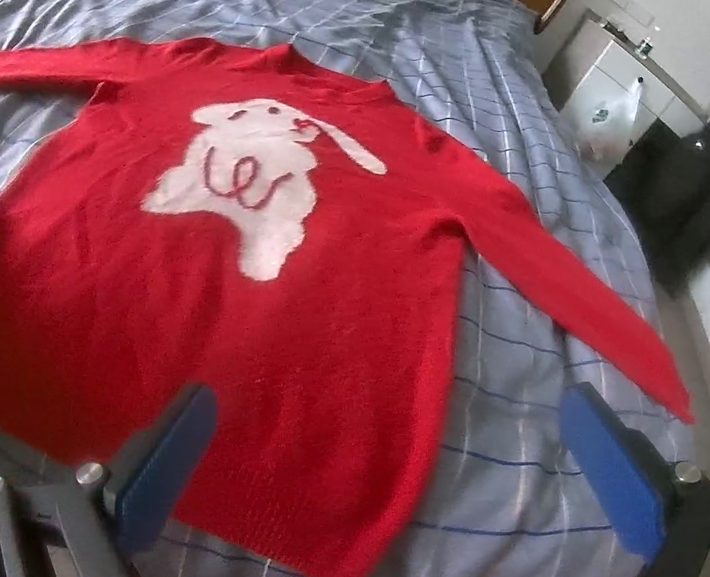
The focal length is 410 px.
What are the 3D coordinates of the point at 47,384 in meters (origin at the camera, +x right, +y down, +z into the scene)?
(-0.169, 0.054, 0.170)

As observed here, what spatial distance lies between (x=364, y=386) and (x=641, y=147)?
1.817 metres

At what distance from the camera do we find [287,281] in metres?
0.250

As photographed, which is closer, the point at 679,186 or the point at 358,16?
the point at 358,16

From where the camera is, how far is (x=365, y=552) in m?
0.190

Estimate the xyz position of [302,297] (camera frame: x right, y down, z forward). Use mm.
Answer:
(-32, 5, 247)

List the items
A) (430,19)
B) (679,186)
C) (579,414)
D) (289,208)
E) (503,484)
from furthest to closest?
(679,186), (430,19), (289,208), (503,484), (579,414)

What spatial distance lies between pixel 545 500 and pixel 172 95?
443 mm

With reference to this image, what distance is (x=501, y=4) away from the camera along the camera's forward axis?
3.875ft

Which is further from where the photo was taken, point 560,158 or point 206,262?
point 560,158

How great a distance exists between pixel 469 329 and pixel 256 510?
190mm

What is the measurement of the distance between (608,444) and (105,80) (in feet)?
1.380

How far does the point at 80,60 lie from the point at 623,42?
74.16 inches

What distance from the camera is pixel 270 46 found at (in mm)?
437

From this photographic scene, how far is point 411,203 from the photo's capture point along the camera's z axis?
0.344m

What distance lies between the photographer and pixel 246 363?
214mm

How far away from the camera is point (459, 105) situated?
53.5 cm

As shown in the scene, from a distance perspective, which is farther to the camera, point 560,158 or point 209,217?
point 560,158

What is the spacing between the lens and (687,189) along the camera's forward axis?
1.243m

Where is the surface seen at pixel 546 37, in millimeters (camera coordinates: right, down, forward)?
(902, -1198, 1507)

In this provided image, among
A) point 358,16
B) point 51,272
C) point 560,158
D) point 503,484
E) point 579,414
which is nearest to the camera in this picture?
point 579,414

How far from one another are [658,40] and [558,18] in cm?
56.6

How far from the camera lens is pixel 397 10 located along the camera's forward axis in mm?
746
